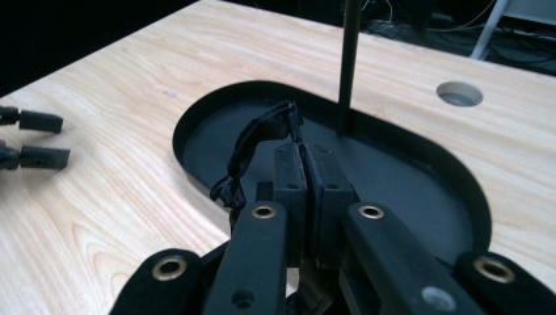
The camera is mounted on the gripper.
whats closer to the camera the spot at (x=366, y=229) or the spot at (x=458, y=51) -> spot at (x=366, y=229)
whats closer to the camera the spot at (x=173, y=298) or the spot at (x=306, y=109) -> spot at (x=173, y=298)
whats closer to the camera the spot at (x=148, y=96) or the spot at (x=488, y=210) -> spot at (x=488, y=210)
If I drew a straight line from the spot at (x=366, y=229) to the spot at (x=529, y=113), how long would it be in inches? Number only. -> 13.7
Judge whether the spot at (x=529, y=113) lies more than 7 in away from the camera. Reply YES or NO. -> YES
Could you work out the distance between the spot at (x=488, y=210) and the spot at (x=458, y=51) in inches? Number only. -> 64.7
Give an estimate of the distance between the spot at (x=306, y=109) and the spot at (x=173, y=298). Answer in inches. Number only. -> 11.5
